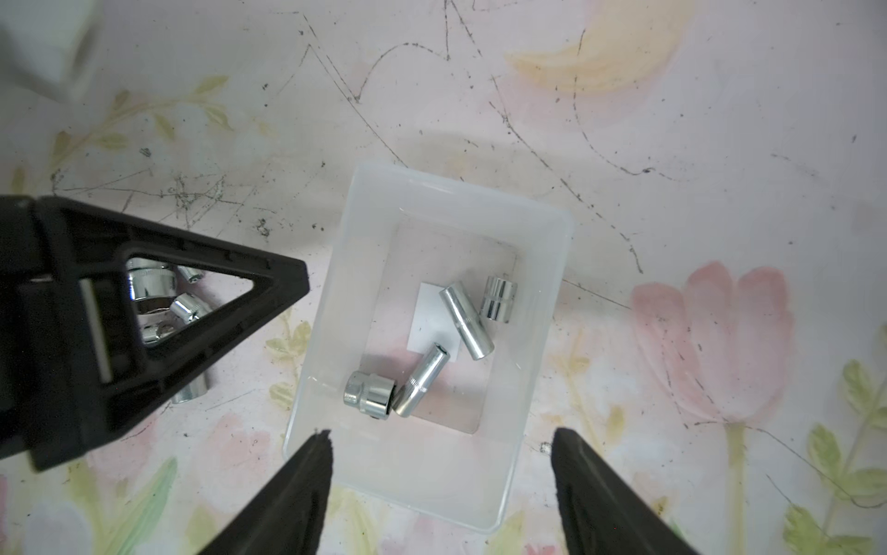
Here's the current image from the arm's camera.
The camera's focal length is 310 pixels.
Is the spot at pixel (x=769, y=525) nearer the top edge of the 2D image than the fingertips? no
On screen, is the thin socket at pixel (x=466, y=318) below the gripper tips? no
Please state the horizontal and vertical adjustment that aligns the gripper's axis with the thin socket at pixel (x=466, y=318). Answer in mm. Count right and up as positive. [17, -32]
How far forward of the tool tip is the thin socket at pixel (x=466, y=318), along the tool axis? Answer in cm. 11.1
